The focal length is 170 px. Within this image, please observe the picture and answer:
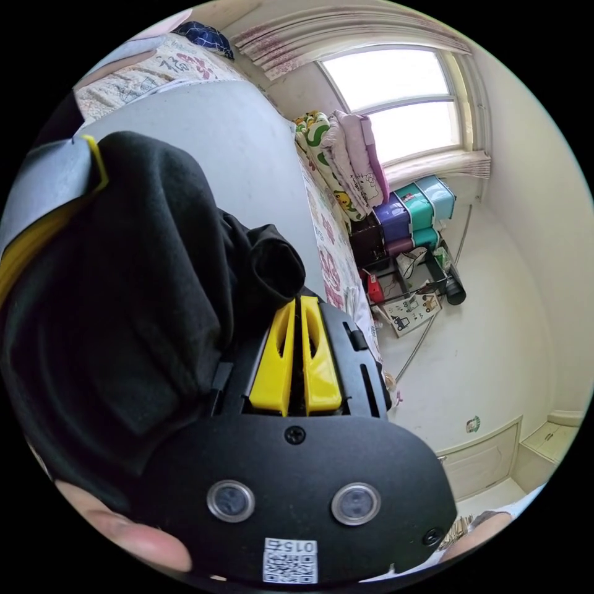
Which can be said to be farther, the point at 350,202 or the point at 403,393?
the point at 403,393

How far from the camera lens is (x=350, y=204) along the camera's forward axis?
1425mm

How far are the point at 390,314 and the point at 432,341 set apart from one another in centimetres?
71.1

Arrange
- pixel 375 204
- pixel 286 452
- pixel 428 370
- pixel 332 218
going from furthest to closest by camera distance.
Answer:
pixel 428 370 → pixel 375 204 → pixel 332 218 → pixel 286 452

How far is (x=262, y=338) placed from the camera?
0.086 metres

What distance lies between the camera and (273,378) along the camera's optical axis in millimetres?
67

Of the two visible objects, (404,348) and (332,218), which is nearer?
(332,218)

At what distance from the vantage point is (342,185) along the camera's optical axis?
1248 mm

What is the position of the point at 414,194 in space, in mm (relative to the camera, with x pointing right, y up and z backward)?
(1432, 1315, -1647)

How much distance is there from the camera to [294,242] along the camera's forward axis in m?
0.361

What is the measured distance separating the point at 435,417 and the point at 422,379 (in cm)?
55.4

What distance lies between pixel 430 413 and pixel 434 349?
83.4 cm

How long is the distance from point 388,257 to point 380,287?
1.428 ft

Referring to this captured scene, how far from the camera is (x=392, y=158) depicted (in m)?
1.712

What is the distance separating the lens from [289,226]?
36.4 centimetres

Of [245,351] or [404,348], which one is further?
[404,348]

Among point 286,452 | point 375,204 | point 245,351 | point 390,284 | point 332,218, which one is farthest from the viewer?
point 390,284

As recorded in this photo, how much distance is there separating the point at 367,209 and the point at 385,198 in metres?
0.198

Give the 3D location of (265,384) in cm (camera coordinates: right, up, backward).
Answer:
(-1.3, -3.3, -6.5)

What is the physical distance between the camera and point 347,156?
1.033 meters

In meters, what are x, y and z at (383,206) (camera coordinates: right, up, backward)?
(1.029, 1.148, -1.802)

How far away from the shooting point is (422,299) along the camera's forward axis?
2.013 meters

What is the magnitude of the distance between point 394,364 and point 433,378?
57.3 cm
